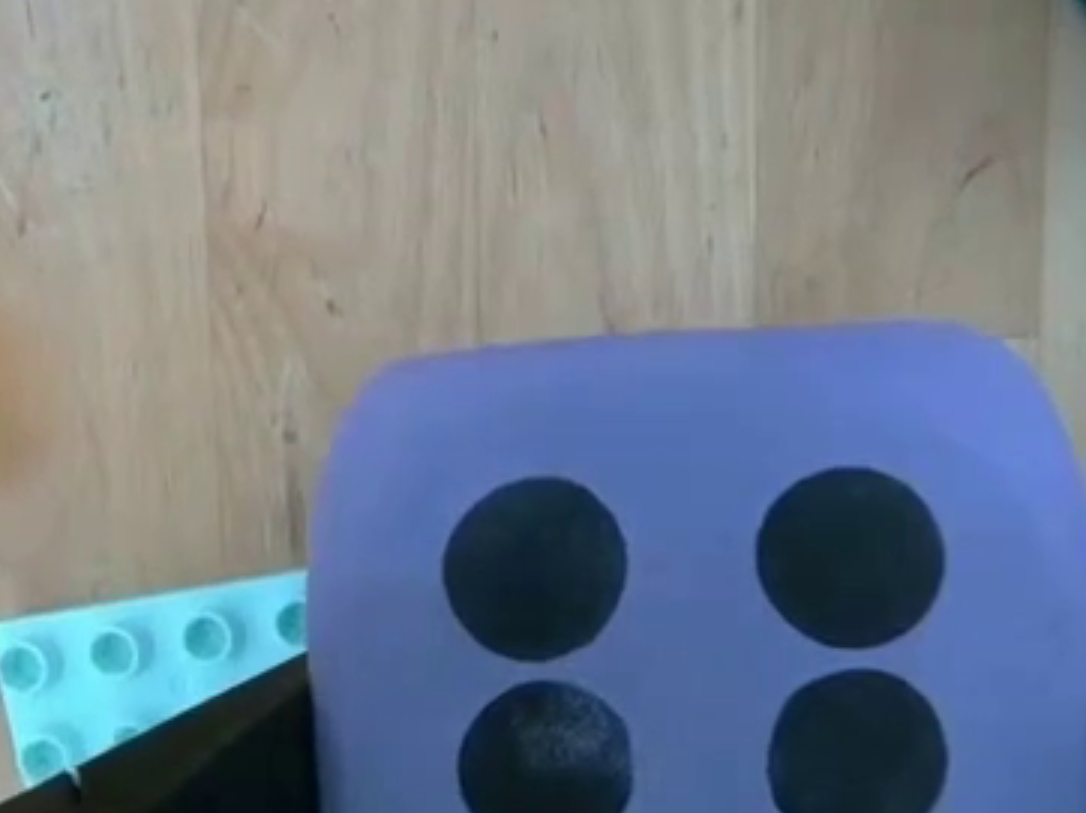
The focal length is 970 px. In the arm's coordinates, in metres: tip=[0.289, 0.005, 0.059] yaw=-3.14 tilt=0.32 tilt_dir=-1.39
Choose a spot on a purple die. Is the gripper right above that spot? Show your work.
Purple die: at (706, 763)
Spot straight below the gripper: (691, 686)
Offset right in the picture ~ 0.000 m
Offset up in the picture ~ -0.003 m
Picture right, in the arm's axes = (cos(yaw), sin(yaw)) = (cos(-3.14), sin(-3.14)) = (-1.000, -0.002)
Picture up, in the arm's axes = (-sin(yaw), cos(yaw)) = (0.002, -1.000)
Move = offset right * picture right + offset up * picture up = 0.000 * (-1.000, -0.002) + (-0.003) * (0.002, -1.000) = (0.000, 0.003) m
New position = tip + move = (0.289, 0.005) + (0.000, 0.003) = (0.289, 0.008) m
Length of the move = sqrt(0.000**2 + 0.003**2) = 0.003 m
Lined up (within 0.02 m)? 0.003 < 0.02, so yes
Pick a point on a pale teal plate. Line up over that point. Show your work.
Pale teal plate: at (148, 673)
Spot straight below the gripper: (691, 686)
Offset right in the picture ~ -0.089 m
Offset up in the picture ~ -0.010 m
Picture right, in the arm's axes = (cos(yaw), sin(yaw)) = (cos(-3.14), sin(-3.14)) = (-1.000, -0.002)
Picture up, in the arm's axes = (-sin(yaw), cos(yaw)) = (0.002, -1.000)
Move = offset right * picture right + offset up * picture up = -0.089 * (-1.000, -0.002) + (-0.010) * (0.002, -1.000) = (0.089, 0.010) m
New position = tip + move = (0.289, 0.005) + (0.089, 0.010) = (0.378, 0.015) m
Length of the move = sqrt(0.089**2 + 0.010**2) = 0.090 m
Lined up to begin with (within 0.02 m)? 0.090 >= 0.02, so no
